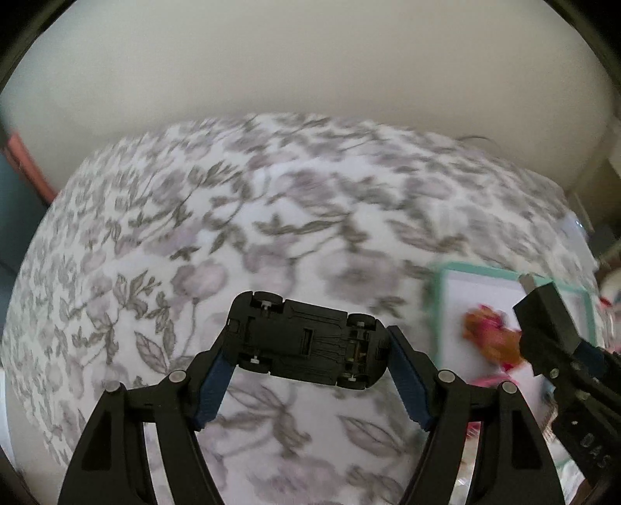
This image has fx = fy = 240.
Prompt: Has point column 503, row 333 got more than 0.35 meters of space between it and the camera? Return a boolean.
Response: false

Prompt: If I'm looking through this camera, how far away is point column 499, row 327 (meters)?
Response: 0.159

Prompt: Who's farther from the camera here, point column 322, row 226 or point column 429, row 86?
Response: point column 429, row 86

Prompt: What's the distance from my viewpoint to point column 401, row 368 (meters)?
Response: 0.091

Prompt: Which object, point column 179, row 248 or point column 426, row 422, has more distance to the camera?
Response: point column 179, row 248

